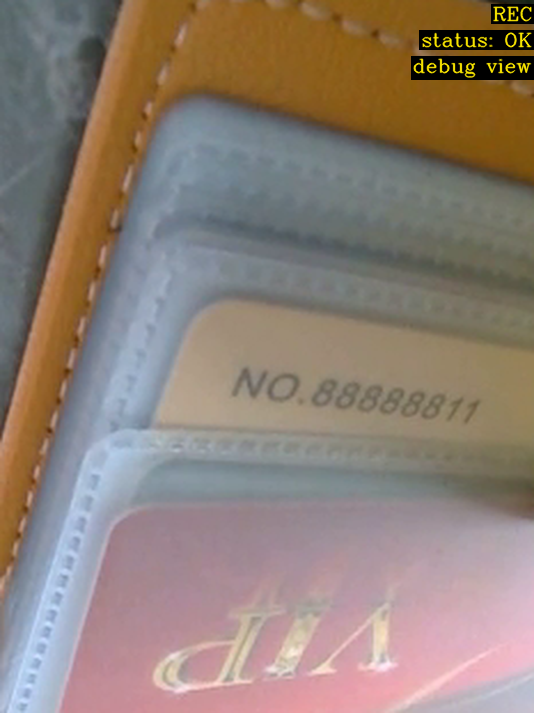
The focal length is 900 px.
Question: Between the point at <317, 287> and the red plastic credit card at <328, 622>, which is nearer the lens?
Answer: the point at <317, 287>

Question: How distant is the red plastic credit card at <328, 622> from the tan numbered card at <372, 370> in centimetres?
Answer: about 3.0 cm

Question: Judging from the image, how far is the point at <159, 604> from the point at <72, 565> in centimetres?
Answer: about 1.0 cm

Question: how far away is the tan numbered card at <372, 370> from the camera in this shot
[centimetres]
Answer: about 7.4 cm

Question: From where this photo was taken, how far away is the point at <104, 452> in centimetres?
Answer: about 6.9 cm

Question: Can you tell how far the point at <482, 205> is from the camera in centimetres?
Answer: about 7.2 cm

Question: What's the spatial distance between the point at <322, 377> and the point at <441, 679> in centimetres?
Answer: about 5.0 cm

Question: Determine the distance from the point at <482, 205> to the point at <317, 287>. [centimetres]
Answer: about 1.5 cm

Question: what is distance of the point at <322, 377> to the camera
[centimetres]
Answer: about 7.3 cm

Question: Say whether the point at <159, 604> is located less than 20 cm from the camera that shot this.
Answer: yep

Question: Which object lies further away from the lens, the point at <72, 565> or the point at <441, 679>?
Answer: the point at <441, 679>

